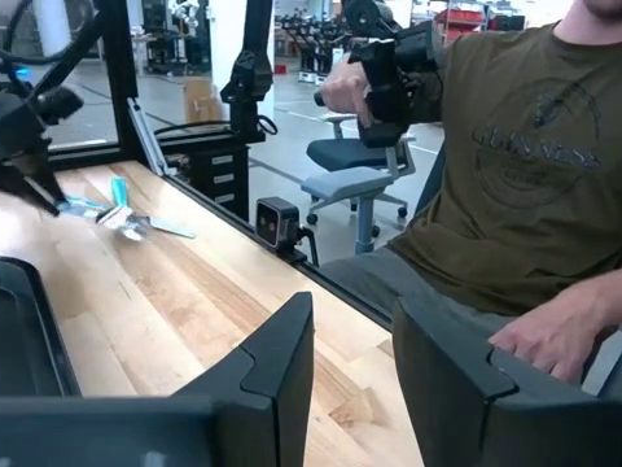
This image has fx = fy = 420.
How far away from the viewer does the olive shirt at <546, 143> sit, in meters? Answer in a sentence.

The olive shirt at <546, 143> appears at a camera distance of 0.530 meters.

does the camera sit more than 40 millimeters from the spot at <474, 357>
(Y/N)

Y

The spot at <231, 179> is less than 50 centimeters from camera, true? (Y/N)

N

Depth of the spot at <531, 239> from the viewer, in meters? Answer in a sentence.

The camera sees the spot at <531, 239> at a depth of 0.556 meters.

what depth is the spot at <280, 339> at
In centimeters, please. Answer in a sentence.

From where the picture was taken, the spot at <280, 339> is about 7.7 centimeters away.

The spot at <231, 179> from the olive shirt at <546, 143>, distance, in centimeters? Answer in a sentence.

Measured point to point, the spot at <231, 179> and the olive shirt at <546, 143> are 57.2 centimeters apart.

